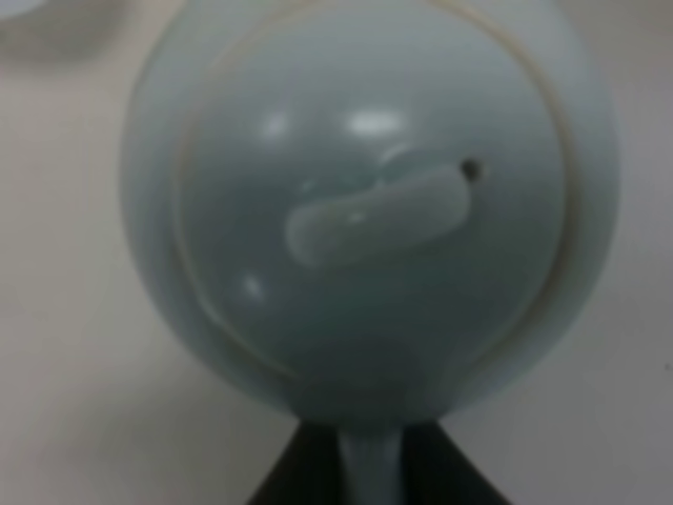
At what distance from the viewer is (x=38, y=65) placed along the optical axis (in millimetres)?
184

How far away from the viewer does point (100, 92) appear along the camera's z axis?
19.5 cm

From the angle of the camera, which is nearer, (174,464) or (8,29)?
(8,29)

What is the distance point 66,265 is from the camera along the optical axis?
0.205m

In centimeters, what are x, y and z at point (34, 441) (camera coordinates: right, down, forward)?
(-10.3, 6.3, 21.8)

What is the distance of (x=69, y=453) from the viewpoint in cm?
22.3

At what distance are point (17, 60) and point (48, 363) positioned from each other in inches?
3.80

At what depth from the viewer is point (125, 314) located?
0.217m

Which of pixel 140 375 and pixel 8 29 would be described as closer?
pixel 8 29

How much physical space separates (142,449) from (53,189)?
97 mm

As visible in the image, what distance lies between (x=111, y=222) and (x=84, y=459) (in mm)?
84

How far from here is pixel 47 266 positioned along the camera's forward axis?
20.3 cm

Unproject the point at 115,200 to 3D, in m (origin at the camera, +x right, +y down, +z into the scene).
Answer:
(-0.072, -0.017, 0.207)

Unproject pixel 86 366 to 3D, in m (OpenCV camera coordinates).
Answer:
(-0.085, 0.038, 0.218)

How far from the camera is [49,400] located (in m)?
0.217

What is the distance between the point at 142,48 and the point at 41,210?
0.191 ft

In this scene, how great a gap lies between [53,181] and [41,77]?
31 mm

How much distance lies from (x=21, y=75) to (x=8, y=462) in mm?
127

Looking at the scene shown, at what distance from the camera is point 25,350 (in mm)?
209

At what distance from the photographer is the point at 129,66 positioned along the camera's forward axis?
197mm
